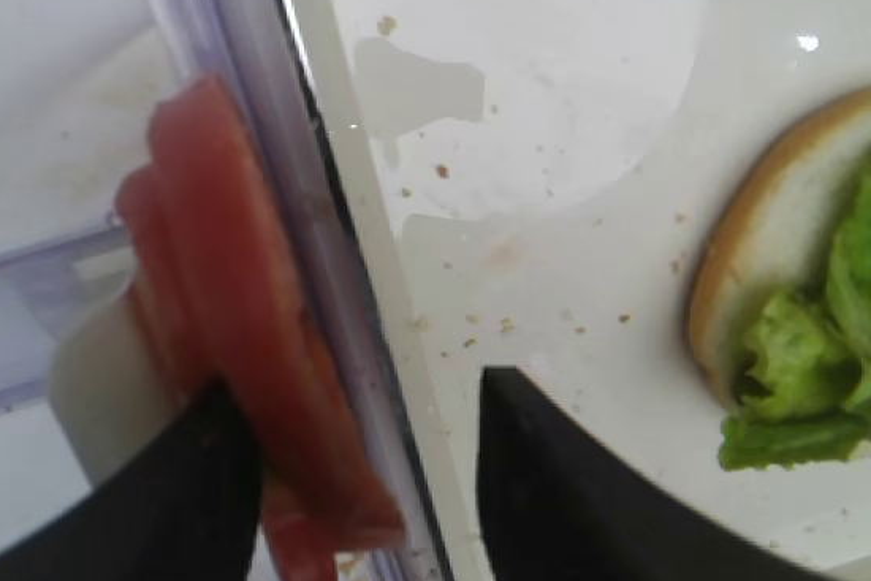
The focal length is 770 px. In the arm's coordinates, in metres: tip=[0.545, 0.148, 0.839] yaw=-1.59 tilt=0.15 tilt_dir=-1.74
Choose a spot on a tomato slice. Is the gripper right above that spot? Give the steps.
Tomato slice: pixel (232, 254)
Going straight down, the gripper lands at: (329, 271)
Gap right in the picture ≈ -0.019 m
Gap up in the picture ≈ 0.031 m
Picture right, in the arm's axes = (cos(yaw), sin(yaw)) = (cos(-1.59), sin(-1.59)) = (-0.019, -1.000)
Picture up, in the arm's axes = (-sin(yaw), cos(yaw)) = (1.000, -0.019)
Move = gap right × picture right + gap up × picture up = -0.019 × (-0.019, -1.000) + 0.031 × (1.000, -0.019) = (0.031, 0.018) m
Target = tip + move = (0.545, 0.148) + (0.031, 0.018) = (0.576, 0.166) m
Length of the move = √(0.031² + 0.018²) = 0.036 m
Lined up (within 0.02 m)? 0.036 ≥ 0.02, so no
